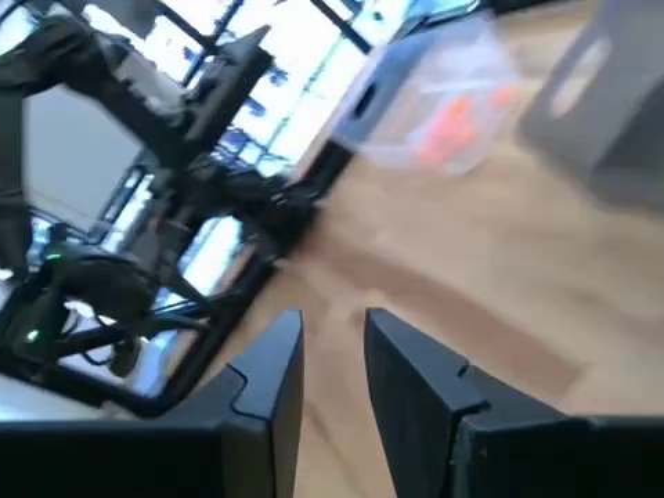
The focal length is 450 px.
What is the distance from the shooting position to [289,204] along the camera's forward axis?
66.8cm

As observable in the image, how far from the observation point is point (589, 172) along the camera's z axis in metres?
0.365

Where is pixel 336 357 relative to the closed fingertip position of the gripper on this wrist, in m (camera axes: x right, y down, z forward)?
(0.002, 0.097, 0.369)

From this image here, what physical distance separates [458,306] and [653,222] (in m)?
0.149

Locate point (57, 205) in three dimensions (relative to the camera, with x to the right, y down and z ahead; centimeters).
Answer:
(-184.5, -29.3, 285.7)

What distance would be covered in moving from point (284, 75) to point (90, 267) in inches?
111.17

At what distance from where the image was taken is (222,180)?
611 millimetres

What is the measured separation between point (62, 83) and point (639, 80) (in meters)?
0.596

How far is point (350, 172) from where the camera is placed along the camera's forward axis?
0.668m

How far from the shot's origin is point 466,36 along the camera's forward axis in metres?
0.608

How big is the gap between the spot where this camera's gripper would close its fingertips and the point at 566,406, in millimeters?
245

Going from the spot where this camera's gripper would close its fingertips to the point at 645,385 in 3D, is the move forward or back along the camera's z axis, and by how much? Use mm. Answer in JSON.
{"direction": "forward", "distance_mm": 158}

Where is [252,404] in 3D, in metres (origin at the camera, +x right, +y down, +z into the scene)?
(-0.011, 0.021, 0.061)

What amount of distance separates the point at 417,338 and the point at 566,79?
0.323m

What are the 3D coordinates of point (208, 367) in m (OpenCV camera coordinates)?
(-0.196, 0.187, 0.694)

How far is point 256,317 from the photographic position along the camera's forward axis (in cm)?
65.8

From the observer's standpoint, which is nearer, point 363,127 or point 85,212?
point 363,127

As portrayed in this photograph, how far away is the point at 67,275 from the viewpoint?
464 mm

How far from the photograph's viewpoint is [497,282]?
0.377 m

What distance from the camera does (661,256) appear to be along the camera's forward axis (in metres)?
0.295

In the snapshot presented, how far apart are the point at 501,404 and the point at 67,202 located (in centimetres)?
336.3

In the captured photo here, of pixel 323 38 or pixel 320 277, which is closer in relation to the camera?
pixel 320 277

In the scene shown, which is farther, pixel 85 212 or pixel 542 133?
pixel 85 212

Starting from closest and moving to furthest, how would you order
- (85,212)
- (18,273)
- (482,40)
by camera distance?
(18,273)
(482,40)
(85,212)

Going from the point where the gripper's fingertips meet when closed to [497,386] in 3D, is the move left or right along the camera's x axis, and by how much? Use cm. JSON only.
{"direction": "right", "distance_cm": 2.3}

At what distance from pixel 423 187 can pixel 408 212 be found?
0.110 feet

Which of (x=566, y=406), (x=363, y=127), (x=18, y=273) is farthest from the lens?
(x=363, y=127)
